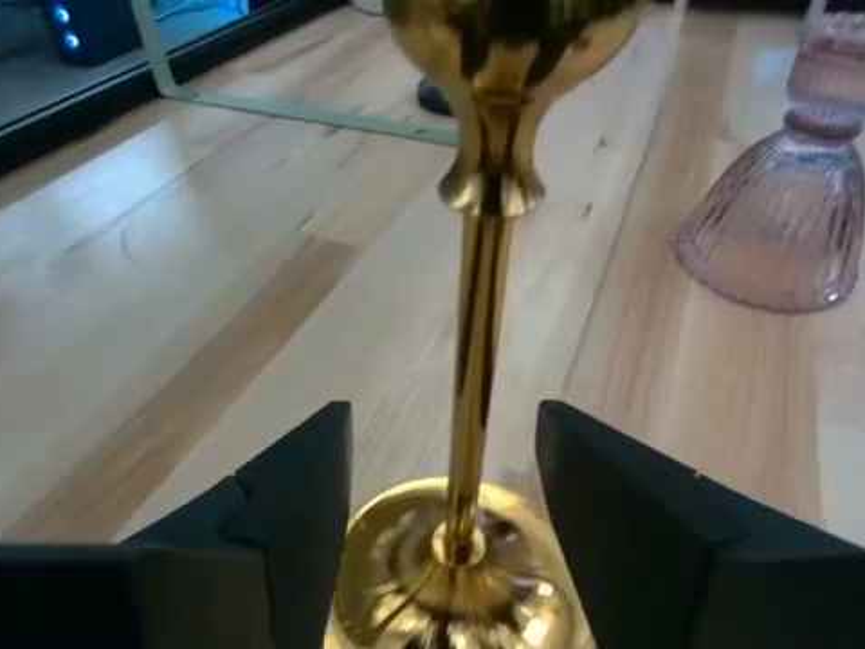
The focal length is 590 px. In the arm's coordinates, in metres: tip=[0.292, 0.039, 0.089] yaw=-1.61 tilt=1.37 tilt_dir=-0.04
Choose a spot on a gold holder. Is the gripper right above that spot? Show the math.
Gold holder: pixel (453, 570)
Where the gripper would land: (433, 569)
Gap right in the picture ≈ 0.004 m
Gap up in the picture ≈ 0.000 m
Picture right, in the arm's axes = (cos(yaw), sin(yaw)) = (cos(-1.61), sin(-1.61)) = (-0.039, -0.999)
Picture up, in the arm's axes = (-sin(yaw), cos(yaw)) = (0.999, -0.039)
Move = gap right × picture right + gap up × picture up = 0.004 × (-0.039, -0.999) + 0.000 × (0.999, -0.039) = (0.000, -0.004) m
Target = tip + move = (0.292, 0.039) + (0.000, -0.004) = (0.292, 0.035) m
Length of the move = √(0.000² + (-0.004)²) = 0.004 m
Lined up (within 0.02 m)? 0.004 < 0.02, so yes
